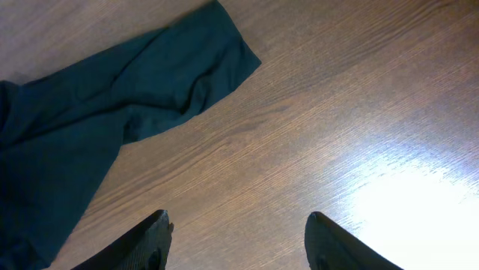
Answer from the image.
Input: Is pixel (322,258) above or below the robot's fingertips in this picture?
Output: Below.
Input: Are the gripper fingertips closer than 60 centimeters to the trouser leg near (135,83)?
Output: Yes.
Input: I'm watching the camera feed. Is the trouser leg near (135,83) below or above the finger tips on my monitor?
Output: Above.
